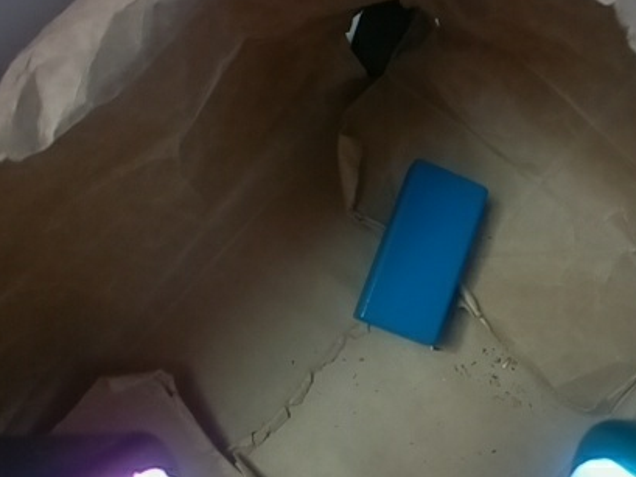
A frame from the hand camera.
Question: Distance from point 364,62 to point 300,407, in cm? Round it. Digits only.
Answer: 14

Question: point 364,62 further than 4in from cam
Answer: yes

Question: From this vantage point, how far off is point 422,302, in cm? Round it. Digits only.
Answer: 17

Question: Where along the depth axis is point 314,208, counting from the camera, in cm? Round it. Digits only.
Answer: 21

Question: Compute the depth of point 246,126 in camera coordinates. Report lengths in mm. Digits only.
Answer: 187

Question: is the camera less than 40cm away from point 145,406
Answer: yes

